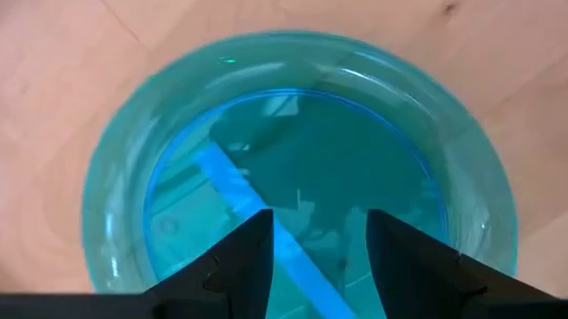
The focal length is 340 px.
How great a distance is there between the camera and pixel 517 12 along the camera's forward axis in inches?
4.36

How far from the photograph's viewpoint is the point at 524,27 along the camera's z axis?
4.39 inches

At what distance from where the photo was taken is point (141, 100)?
0.426 ft

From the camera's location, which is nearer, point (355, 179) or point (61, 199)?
point (355, 179)

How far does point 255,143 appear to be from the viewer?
12.6 cm

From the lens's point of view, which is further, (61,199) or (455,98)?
(61,199)

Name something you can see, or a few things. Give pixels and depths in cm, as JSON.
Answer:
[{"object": "small cyan plate", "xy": [297, 157], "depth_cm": 12.6}]

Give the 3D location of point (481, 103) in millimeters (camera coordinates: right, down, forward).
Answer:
(69, -20, 118)

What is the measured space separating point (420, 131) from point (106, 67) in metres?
0.119

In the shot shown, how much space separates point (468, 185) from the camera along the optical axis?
12.3 centimetres

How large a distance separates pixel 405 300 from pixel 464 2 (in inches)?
3.80

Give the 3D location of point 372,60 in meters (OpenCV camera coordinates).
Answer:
(0.030, -0.034, 0.116)

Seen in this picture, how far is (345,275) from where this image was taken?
0.445 ft

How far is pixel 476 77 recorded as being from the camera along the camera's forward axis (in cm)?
11.6

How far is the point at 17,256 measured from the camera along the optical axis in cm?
15.4

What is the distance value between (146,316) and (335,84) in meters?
0.100
